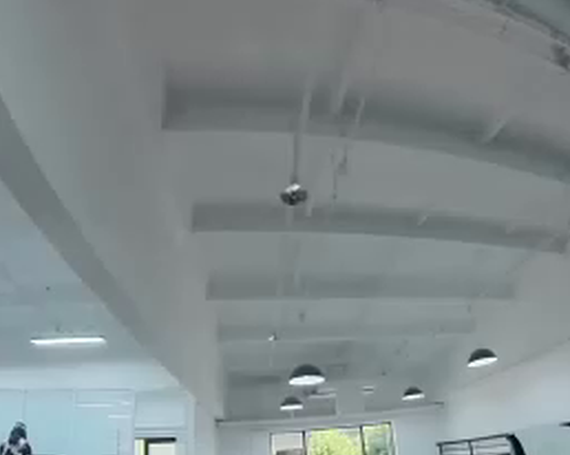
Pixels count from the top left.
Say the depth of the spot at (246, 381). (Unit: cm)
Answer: 568.1 centimeters
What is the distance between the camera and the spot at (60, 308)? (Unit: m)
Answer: 4.609 meters
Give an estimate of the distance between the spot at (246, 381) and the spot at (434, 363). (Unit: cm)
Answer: 363.1 centimeters
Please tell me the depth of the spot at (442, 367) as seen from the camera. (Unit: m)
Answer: 5.450 meters
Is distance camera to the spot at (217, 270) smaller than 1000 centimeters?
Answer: yes
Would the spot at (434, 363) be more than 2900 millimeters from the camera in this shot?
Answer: yes
